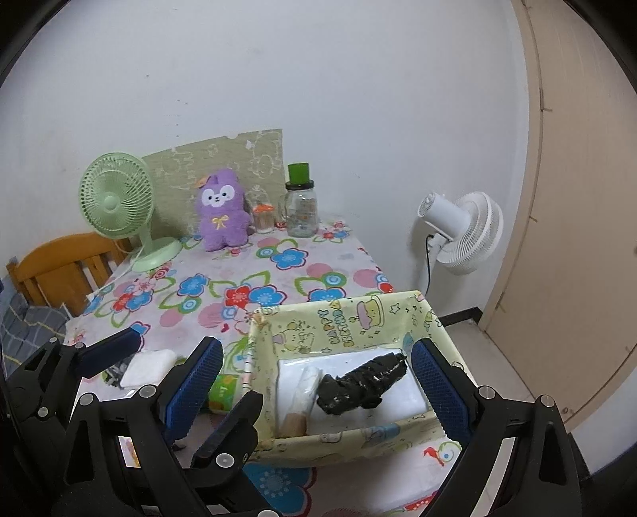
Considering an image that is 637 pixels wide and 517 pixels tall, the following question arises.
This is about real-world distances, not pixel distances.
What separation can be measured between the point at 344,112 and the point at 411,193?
35.5 centimetres

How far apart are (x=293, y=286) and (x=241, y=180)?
39.8 cm

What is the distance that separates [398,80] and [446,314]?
1.137m

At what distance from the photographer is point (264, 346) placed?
0.252 meters

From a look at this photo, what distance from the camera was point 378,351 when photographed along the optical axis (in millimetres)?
310

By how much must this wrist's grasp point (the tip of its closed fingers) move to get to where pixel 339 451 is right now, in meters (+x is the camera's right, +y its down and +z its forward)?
(0.015, 0.089, 0.009)

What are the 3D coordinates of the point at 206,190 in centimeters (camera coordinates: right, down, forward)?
(-29.8, -22.2, 58.9)

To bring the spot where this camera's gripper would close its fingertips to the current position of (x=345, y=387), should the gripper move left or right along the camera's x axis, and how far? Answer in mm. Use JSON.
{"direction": "right", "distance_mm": 29}

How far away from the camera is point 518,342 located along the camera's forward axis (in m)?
0.921

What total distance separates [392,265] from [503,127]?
793 mm

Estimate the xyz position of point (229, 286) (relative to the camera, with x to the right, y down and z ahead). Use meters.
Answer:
(-0.175, 0.027, 0.471)

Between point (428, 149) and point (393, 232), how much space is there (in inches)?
12.91

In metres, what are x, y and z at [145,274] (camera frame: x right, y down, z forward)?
(-0.445, 0.004, 0.528)

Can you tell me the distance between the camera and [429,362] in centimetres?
9.3

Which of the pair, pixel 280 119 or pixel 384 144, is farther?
pixel 384 144

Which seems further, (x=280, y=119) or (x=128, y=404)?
(x=280, y=119)

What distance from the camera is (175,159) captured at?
1.893 feet

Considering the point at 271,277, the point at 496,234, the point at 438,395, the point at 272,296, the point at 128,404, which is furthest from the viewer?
the point at 496,234

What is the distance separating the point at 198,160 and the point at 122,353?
25.39 inches

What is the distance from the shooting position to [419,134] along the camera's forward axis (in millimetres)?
659

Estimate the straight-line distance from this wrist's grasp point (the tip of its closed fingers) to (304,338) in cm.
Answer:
16.1

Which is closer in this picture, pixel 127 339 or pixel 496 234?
pixel 127 339

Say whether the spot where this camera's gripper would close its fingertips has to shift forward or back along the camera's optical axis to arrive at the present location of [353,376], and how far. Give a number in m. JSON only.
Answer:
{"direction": "forward", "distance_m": 0.123}

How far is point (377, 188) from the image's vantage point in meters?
0.747

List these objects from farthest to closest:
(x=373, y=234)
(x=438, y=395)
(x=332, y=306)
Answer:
(x=373, y=234)
(x=332, y=306)
(x=438, y=395)

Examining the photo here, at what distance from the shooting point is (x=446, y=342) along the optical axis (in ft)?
0.690

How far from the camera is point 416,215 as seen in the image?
82.4 cm
